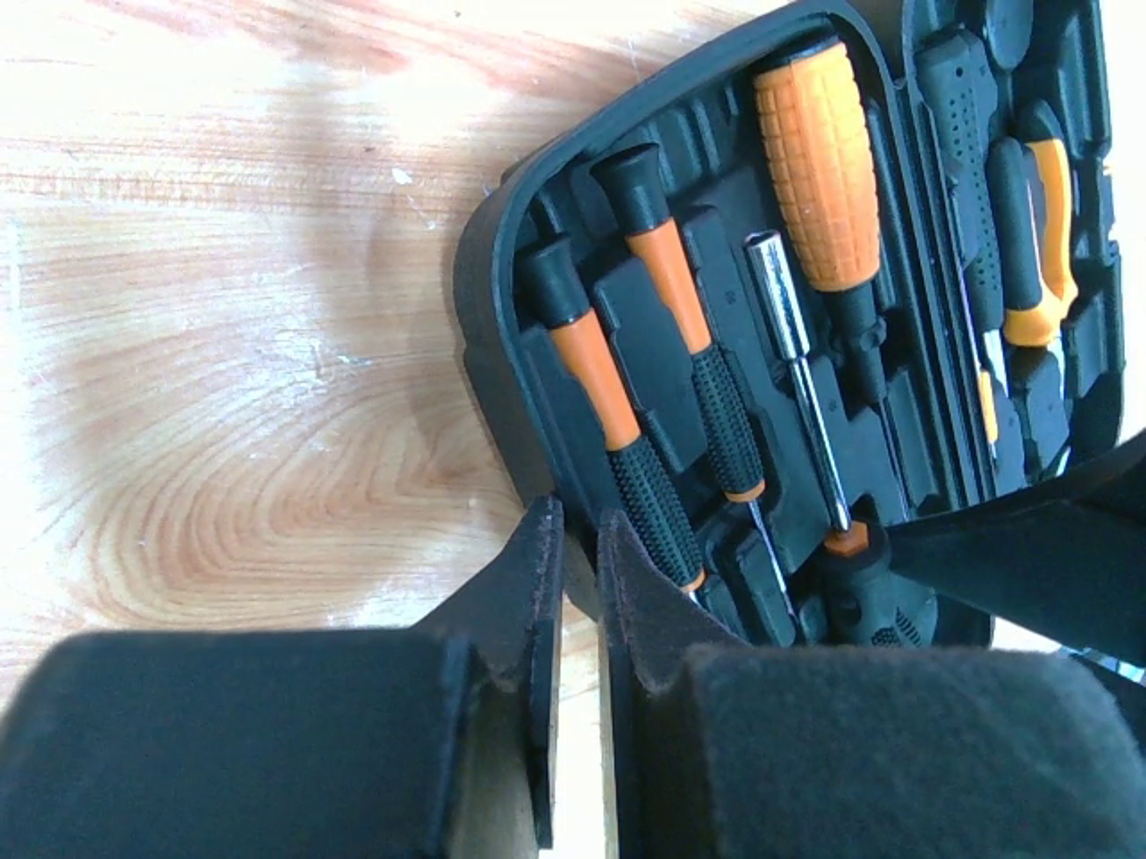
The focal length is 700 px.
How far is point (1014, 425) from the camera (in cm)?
27.1
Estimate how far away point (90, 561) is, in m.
0.118
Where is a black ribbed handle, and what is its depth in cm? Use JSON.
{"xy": [650, 500], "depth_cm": 16.4}
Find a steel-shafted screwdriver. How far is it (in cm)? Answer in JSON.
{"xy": [631, 174], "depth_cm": 14.5}
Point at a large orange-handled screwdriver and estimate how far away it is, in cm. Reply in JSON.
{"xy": [550, 285], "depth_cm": 13.8}
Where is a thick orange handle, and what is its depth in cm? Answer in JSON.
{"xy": [813, 126], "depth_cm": 17.3}
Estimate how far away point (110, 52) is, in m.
0.111
